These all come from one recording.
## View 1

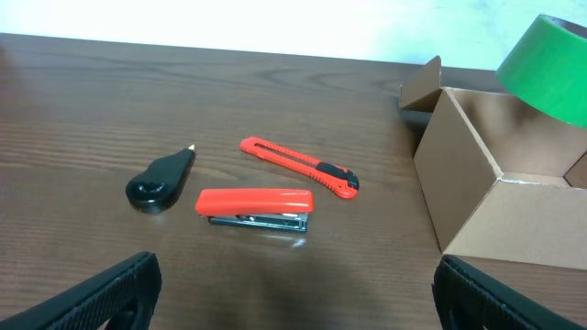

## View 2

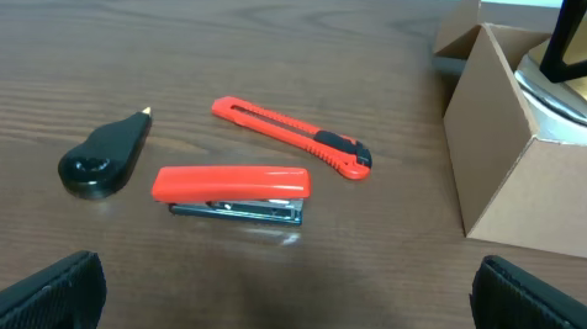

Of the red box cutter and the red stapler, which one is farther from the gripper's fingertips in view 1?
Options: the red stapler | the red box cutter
the red box cutter
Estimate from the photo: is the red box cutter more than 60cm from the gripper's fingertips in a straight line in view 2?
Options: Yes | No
No
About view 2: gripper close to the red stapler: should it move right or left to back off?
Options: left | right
right
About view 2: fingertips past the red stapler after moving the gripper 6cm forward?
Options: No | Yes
No
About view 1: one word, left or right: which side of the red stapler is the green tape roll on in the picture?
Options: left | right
right
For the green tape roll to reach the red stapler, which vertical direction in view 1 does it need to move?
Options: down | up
down
